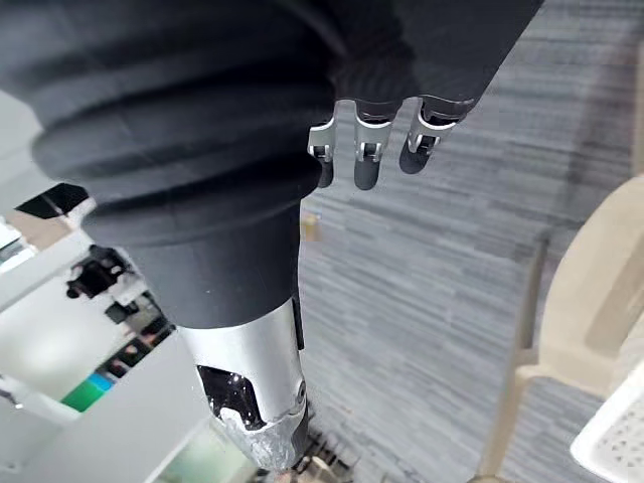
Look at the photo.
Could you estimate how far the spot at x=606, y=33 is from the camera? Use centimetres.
46.1 cm

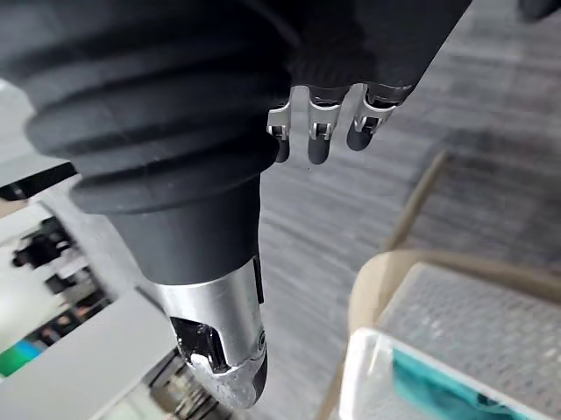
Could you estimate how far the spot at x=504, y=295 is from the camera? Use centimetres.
30.8 cm

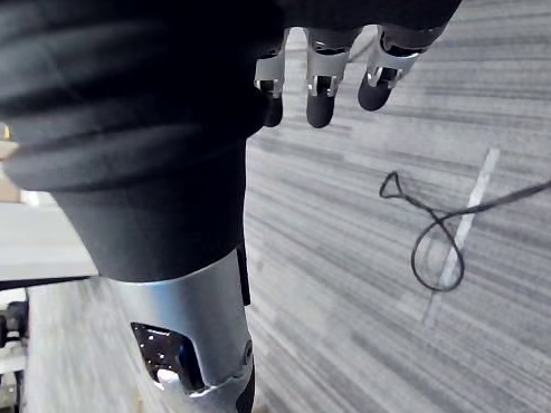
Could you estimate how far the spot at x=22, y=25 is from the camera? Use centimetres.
4.2 cm

